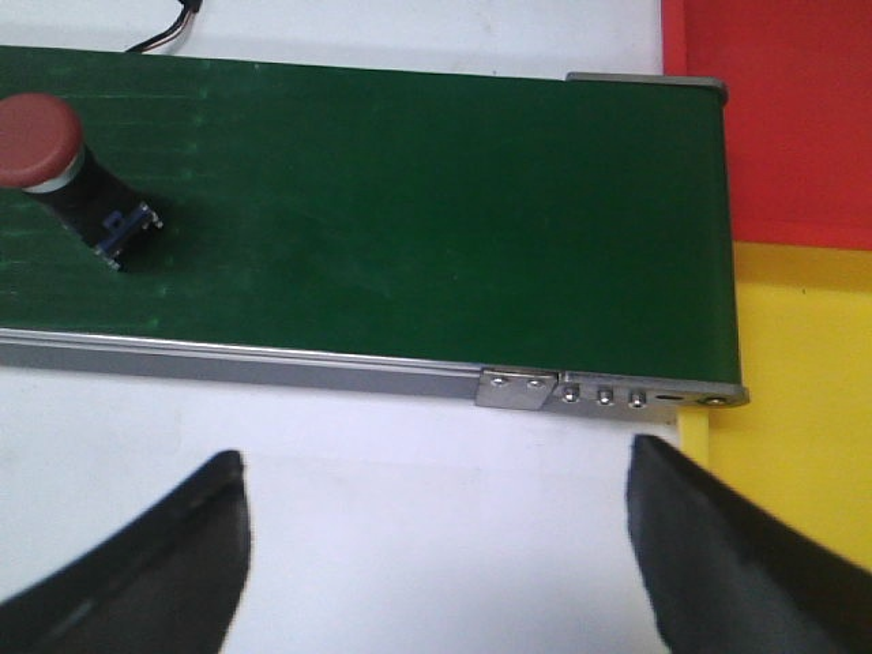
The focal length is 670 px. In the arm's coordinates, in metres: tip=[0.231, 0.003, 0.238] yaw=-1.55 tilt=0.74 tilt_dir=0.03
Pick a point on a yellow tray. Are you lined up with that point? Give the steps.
Yellow tray: at (804, 395)
Where the gripper would land, going straight down: (452, 553)
Error right in the picture ≈ 0.183 m
Error up in the picture ≈ 0.073 m
Picture right, in the arm's axes = (cos(yaw), sin(yaw)) = (cos(-1.55), sin(-1.55)) = (0.021, -1.000)
Picture up, in the arm's axes = (-sin(yaw), cos(yaw)) = (1.000, 0.021)
Move = error right · picture right + error up · picture up = 0.183 · (0.021, -1.000) + 0.073 · (1.000, 0.021) = (0.077, -0.181) m
Target = tip + move = (0.231, 0.003) + (0.077, -0.181) = (0.308, -0.178) m
Distance to move = √(0.077² + (-0.181)²) = 0.197 m
Lined up (within 0.02 m)? 0.197 ≥ 0.02, so no
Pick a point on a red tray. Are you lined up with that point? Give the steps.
Red tray: at (778, 111)
Where the gripper would land, going straight down: (452, 553)
Error right in the picture ≈ 0.203 m
Error up in the picture ≈ 0.246 m
Picture right, in the arm's axes = (cos(yaw), sin(yaw)) = (cos(-1.55), sin(-1.55)) = (0.021, -1.000)
Picture up, in the arm's axes = (-sin(yaw), cos(yaw)) = (1.000, 0.021)
Move = error right · picture right + error up · picture up = 0.203 · (0.021, -1.000) + 0.246 · (1.000, 0.021) = (0.250, -0.198) m
Target = tip + move = (0.231, 0.003) + (0.250, -0.198) = (0.481, -0.195) m
Distance to move = √(0.250² + (-0.198)²) = 0.319 m
Lined up (within 0.02 m)? 0.319 ≥ 0.02, so no
